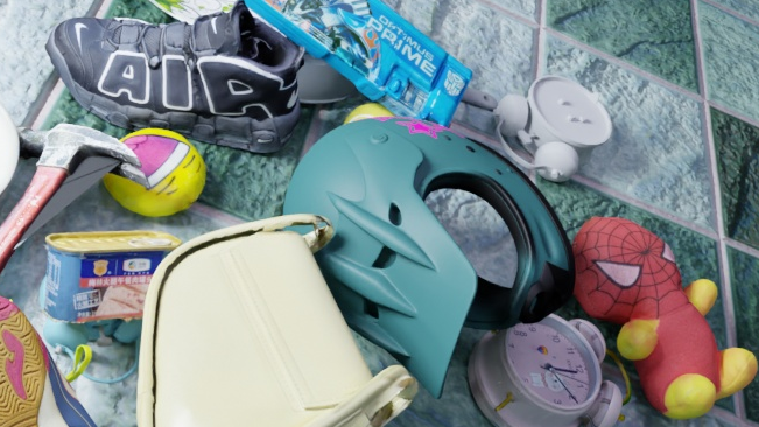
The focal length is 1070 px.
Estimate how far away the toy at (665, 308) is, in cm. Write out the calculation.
Endpoints: (594, 216), (722, 398)
Real span ~ 22.0 cm
Span in the image = sqrt((722 - 594)**2 + (398 - 216)**2) = 223 px
Distance from the camera = focal length * real span / span in the image = 1070 * 22.0 / 223 = 105.6 cm
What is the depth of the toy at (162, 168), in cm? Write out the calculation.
Endpoints: (103, 177), (206, 177)
Real span ~ 9.3 cm
Span in the image = 206 - 103 = 103 px
Distance from the camera = focal length * real span / span in the image = 1070 * 9.3 / 103 = 96.6 cm
